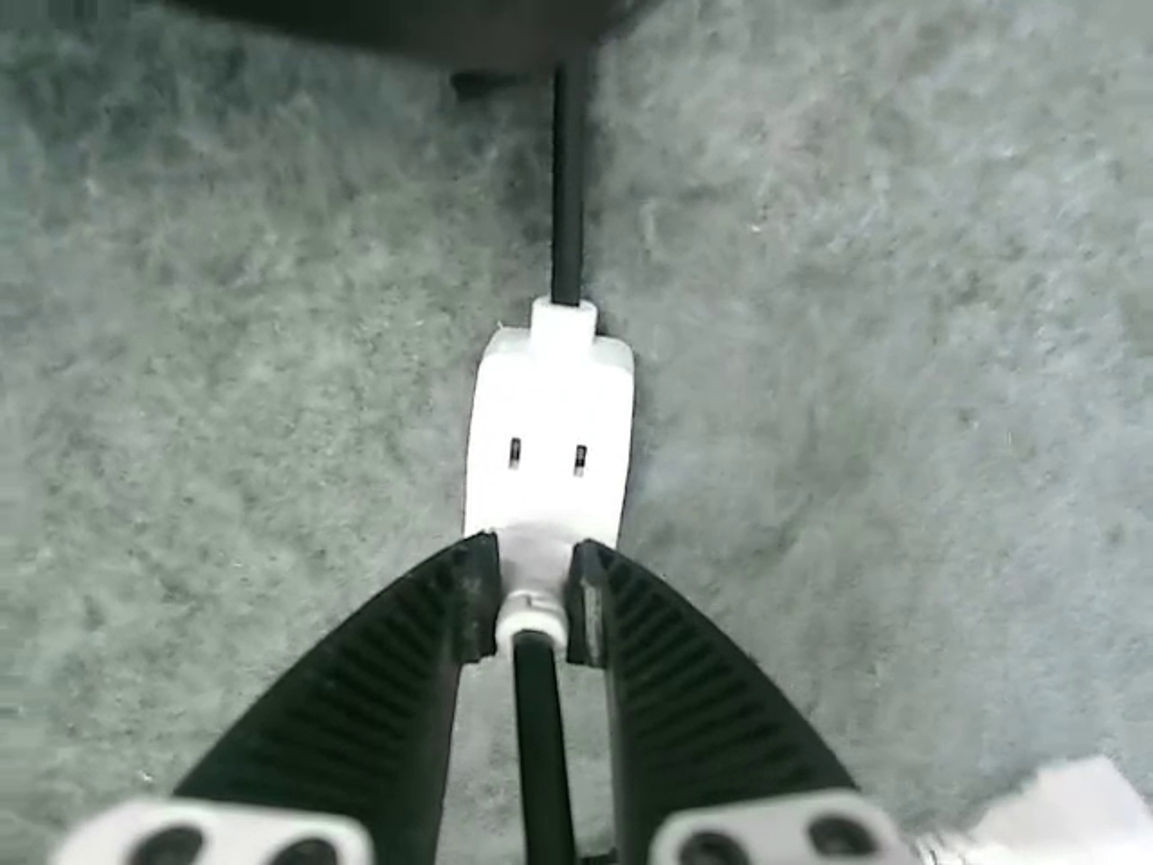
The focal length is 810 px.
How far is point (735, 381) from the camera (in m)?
0.16
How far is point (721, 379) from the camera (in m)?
0.16
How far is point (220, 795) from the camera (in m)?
0.08
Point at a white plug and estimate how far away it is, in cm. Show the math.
Pixel: (550, 433)
Opposite edges: (466, 470), (626, 483)
Size in pixels = √((626 - 466)² + (483 - 470)²) = 161 px
True size ≈ 2.9 cm
Depth = focal length × true size / size in pixels = 810 × 2.9 / 161 = 14.6 cm
